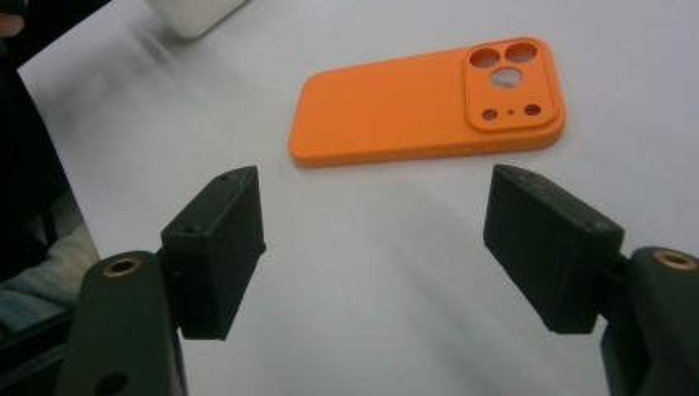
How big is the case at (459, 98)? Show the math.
True span ≈ 15.2 cm
Endpoints: (296, 112), (560, 91)
Span in pixels = √((560 − 296)² + (112 − 91)²) = 265 px
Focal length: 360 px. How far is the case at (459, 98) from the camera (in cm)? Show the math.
Depth = focal length × true span ÷ span in pixels = 360 × 15.2 ÷ 265 = 20.6 cm
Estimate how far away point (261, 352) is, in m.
0.171
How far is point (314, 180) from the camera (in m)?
0.216
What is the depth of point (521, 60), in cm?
20.7
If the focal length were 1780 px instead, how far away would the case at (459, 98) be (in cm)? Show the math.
Depth = focal length × true span ÷ span in pixels = 1780 × 15.2 ÷ 265 = 102.1 cm
